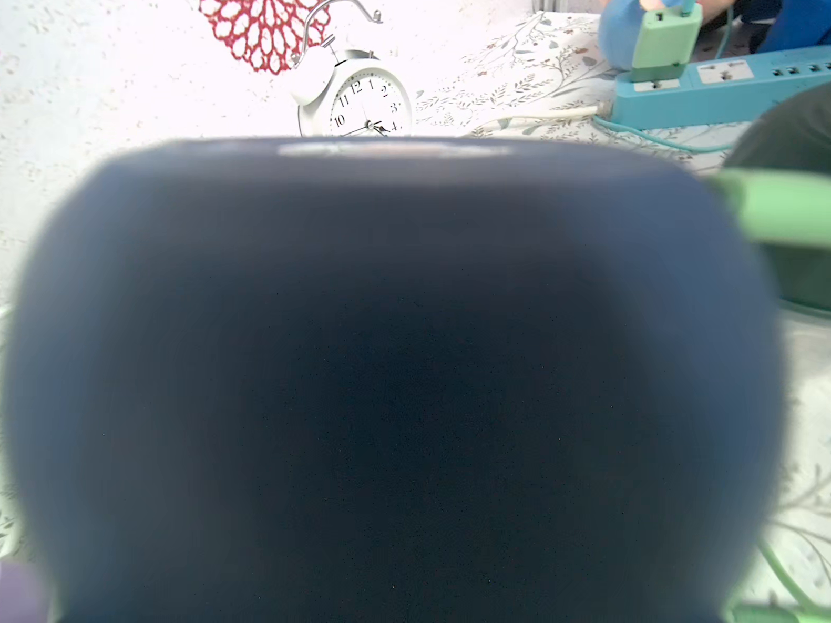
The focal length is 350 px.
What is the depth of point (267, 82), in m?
0.461
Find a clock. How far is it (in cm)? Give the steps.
Location: (347, 89)
Edge pixels: (289, 85), (387, 61)
Apparent size = sqrt((387 - 289)^2 + (85 - 61)^2) = 101 px
Real size: about 8.7 cm
Depth = focal length * real size / apparent size = 350 * 8.7 / 101 = 30.1 cm
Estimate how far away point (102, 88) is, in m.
0.382
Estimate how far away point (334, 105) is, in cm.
30.7
